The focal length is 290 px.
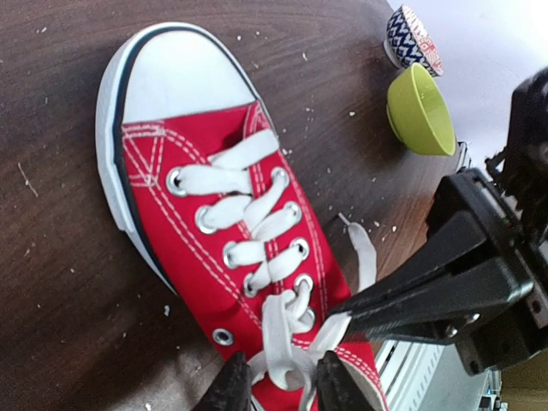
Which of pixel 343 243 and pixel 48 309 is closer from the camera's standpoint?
pixel 48 309

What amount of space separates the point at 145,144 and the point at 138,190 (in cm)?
1.6

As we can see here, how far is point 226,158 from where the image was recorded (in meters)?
0.108

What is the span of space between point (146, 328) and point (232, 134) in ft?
0.311

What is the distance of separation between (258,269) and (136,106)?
0.078 m

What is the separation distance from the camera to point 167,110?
3.69 inches

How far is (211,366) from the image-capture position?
0.432 ft

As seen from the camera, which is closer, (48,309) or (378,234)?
(48,309)

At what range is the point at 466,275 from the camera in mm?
98

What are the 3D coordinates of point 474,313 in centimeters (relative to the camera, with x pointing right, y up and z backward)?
(8.0, -4.1, -9.7)

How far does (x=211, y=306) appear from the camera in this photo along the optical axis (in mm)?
97

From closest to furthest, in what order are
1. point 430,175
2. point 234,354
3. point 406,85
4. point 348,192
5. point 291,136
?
point 234,354 < point 291,136 < point 348,192 < point 406,85 < point 430,175

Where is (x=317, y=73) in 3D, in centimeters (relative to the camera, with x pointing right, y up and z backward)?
(3.1, 12.2, -22.9)

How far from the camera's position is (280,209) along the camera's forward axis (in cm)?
11.9

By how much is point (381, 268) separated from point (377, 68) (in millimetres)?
243

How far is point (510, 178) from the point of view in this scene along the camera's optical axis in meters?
0.082

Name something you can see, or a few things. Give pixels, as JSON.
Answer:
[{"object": "lace", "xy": [287, 338]}]

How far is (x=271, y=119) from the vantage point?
7.30 inches
